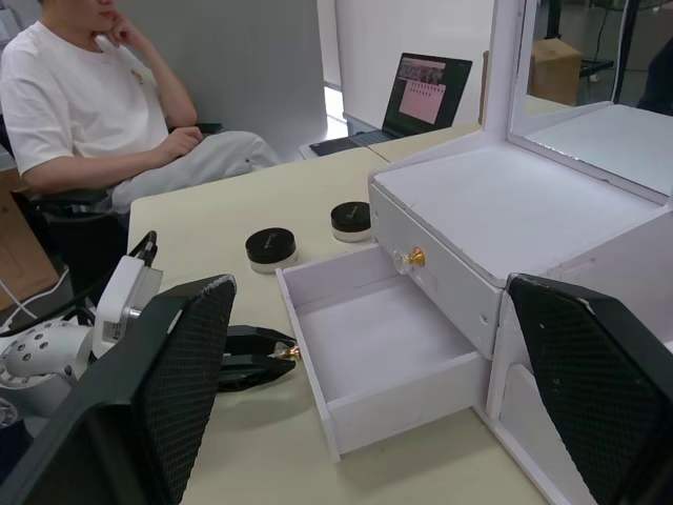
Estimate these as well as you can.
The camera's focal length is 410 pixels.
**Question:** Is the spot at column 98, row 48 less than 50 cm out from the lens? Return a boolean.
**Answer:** false

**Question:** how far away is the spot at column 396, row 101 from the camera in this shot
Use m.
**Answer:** Its depth is about 1.25 m.

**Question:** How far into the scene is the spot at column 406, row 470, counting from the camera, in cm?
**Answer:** Close to 25 cm.

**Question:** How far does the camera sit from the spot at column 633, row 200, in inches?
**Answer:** 9 in or so.

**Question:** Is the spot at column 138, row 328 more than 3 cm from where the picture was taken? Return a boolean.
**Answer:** true

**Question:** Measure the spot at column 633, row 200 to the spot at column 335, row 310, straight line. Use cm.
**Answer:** Roughly 23 cm.

